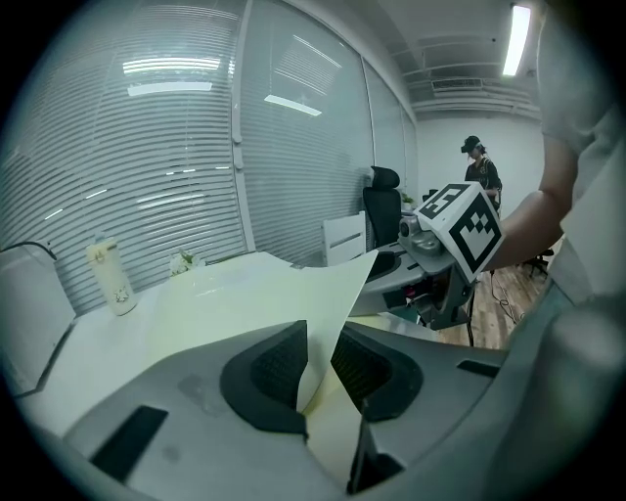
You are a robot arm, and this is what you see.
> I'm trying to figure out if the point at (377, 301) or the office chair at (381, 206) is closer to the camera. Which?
The point at (377, 301).
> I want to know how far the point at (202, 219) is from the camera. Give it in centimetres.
Around 42.6 centimetres.
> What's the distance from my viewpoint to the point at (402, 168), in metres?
Around 1.647 metres.
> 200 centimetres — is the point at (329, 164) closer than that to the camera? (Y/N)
Y.
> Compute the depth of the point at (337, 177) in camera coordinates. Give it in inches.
Around 33.2 inches.
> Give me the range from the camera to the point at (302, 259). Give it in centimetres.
Around 78.5 centimetres.
